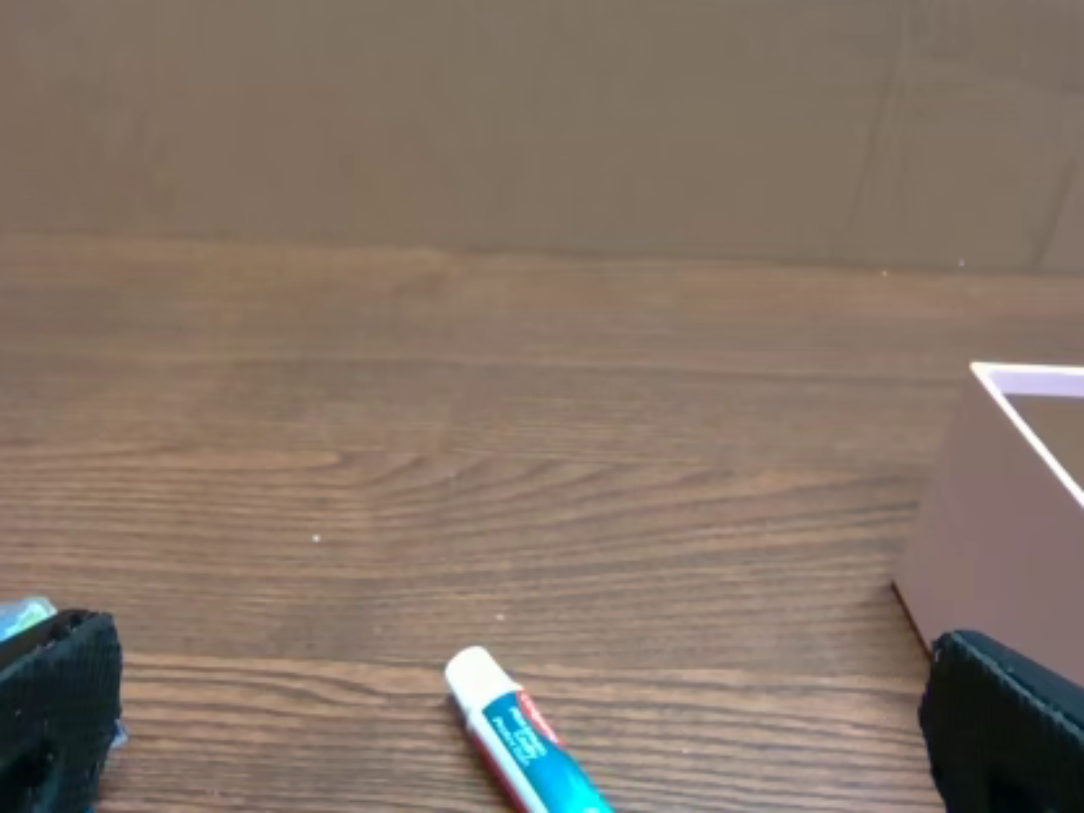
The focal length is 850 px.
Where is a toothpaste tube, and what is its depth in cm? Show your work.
Position in the image: (530, 746)
Edges: (496, 773), (554, 729)
Apparent size = sqrt((554 - 496)**2 + (773 - 729)**2) = 73 px
Physical size ~ 2.1 cm
Distance from the camera = focal length * physical size / apparent size = 850 * 2.1 / 73 = 24.5 cm
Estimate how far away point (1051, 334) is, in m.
0.534
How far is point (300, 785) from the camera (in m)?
0.256
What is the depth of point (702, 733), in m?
0.277
